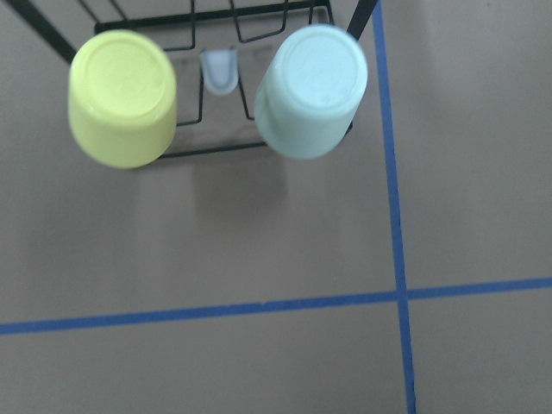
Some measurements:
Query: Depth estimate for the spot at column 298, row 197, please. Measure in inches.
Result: Maybe 15.3 inches.
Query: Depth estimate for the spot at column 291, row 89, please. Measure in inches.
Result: Maybe 9.2 inches.
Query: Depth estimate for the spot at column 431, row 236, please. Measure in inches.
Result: Maybe 15.5 inches.
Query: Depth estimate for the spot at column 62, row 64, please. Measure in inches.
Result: Maybe 15.1 inches.
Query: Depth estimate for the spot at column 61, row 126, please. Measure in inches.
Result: Maybe 15.0 inches.
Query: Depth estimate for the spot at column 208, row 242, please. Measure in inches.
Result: Maybe 15.0 inches.
